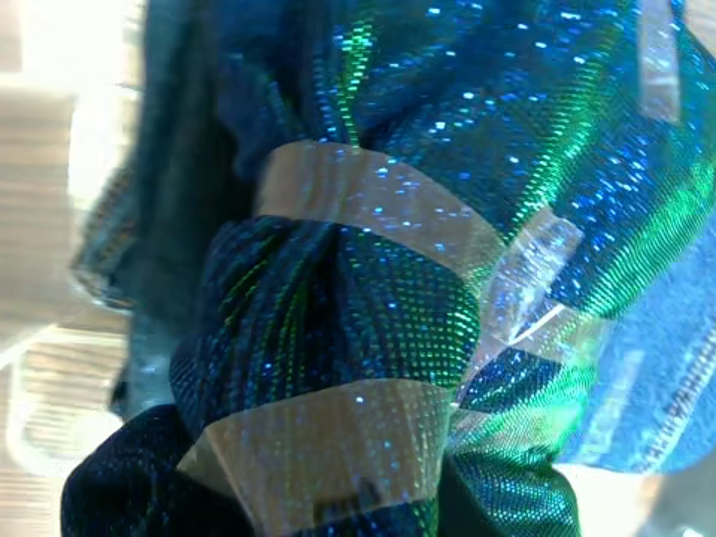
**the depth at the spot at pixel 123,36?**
7.3 inches

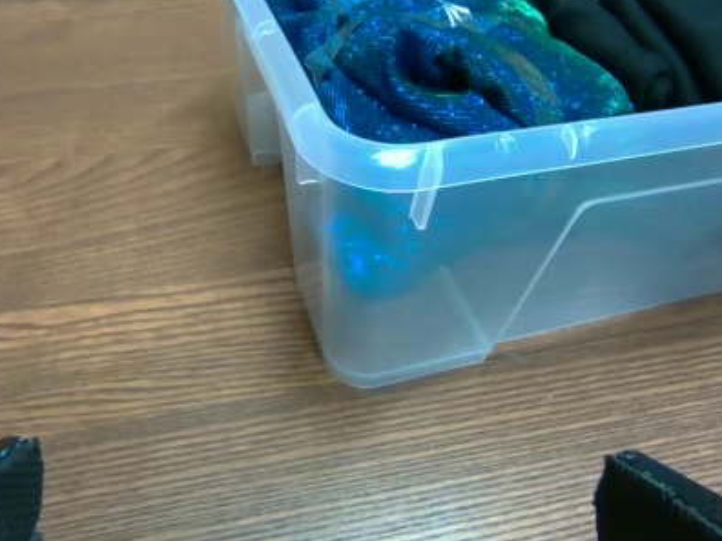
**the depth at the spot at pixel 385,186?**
6.1 inches

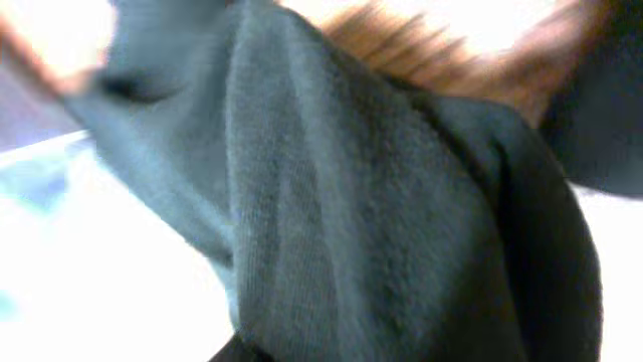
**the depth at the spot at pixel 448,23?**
3.1 inches

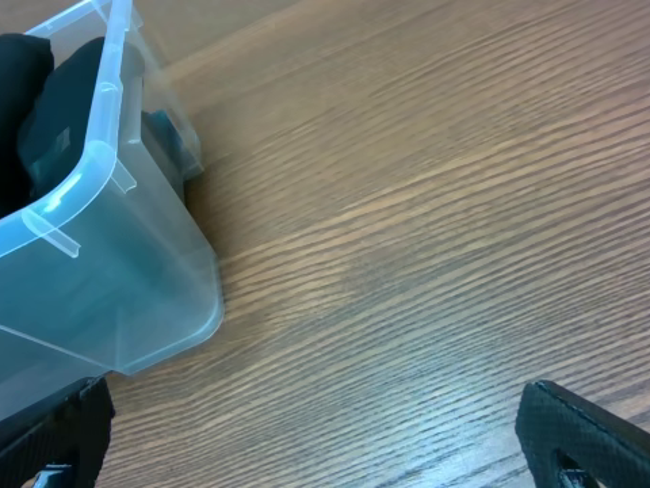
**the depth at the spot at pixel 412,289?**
9.6 inches

